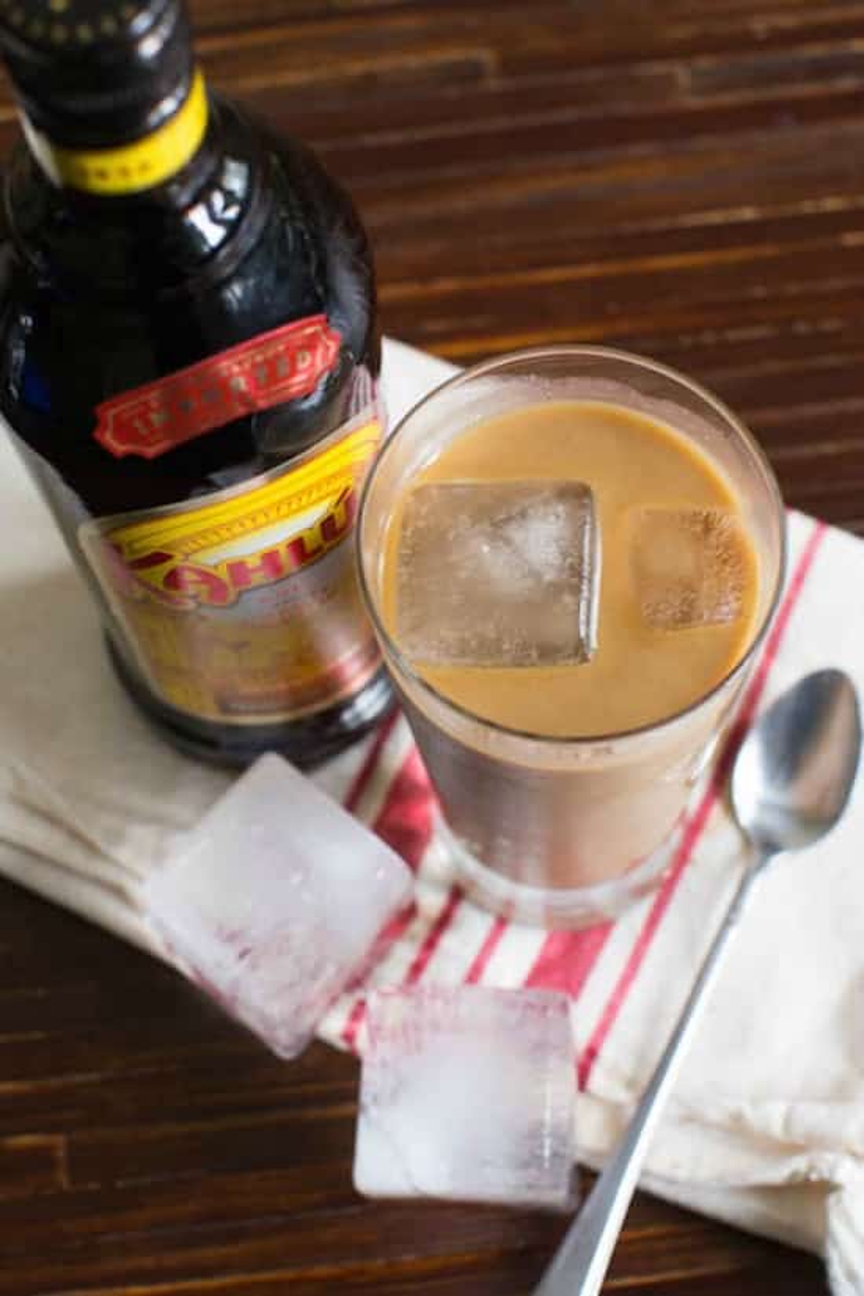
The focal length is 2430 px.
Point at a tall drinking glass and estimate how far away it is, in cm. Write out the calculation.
Pixel: (533, 779)
Endpoints: (556, 921), (575, 346)
Span in pixels = √((575 - 556)² + (921 - 346)²) = 575 px
Actual span ≈ 12.3 cm
Depth = focal length · actual span / span in pixels = 2430 · 12.3 / 575 = 52.0 cm
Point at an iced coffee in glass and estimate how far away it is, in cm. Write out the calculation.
Pixel: (567, 611)
Endpoints: (553, 922), (582, 347)
Span in pixels = √((582 - 553)² + (922 - 347)²) = 576 px
Actual span ≈ 12.2 cm
Depth = focal length · actual span / span in pixels = 2430 · 12.2 / 576 = 51.5 cm
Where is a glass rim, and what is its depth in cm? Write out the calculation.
Pixel: (618, 732)
Endpoints: (470, 723), (680, 374)
Span in pixels = √((680 - 470)² + (723 - 374)²) = 407 px
Actual span ≈ 8.4 cm
Depth = focal length · actual span / span in pixels = 2430 · 8.4 / 407 = 50.2 cm
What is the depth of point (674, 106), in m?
0.663
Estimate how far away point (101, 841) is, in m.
0.575
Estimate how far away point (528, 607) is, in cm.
50.6
